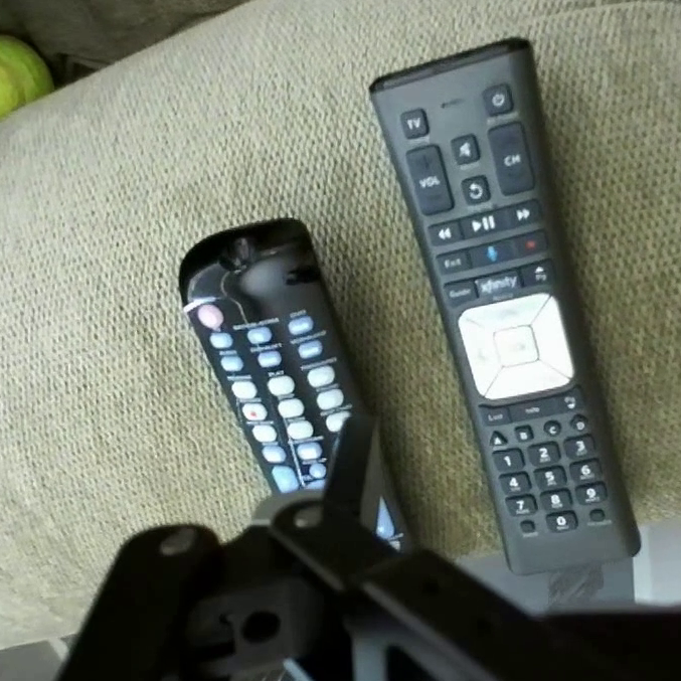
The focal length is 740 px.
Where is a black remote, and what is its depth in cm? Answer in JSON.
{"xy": [461, 117], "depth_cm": 22.4}
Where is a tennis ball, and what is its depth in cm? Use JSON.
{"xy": [0, 76], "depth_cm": 49.4}
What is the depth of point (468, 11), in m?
0.285
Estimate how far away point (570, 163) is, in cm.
25.7
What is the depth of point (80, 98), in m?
0.356
